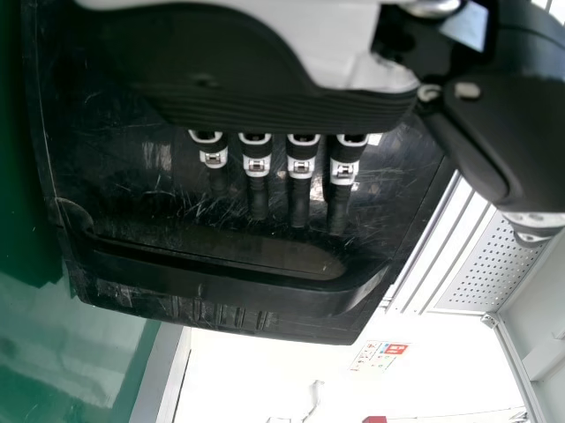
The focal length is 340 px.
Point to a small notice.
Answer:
(379, 355)

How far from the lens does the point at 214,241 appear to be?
0.657 feet

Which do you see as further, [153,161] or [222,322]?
[222,322]

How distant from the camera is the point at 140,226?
0.194m

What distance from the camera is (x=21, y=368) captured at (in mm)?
174

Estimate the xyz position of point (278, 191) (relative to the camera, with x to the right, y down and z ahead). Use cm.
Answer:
(-0.6, -0.5, 18.4)

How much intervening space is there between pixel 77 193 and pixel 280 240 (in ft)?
0.411

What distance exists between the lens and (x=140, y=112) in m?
0.157

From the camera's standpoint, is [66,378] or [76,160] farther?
[66,378]

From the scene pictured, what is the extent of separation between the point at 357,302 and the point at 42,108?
22.2 centimetres

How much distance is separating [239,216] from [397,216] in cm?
9.1

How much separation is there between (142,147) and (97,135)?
0.086 ft

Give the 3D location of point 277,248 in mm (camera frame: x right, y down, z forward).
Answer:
(-7, 28, 204)

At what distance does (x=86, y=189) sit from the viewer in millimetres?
179

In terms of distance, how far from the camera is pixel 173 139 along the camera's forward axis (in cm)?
16.6

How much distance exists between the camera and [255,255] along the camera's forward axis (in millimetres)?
205

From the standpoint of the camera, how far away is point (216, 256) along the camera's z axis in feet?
0.675
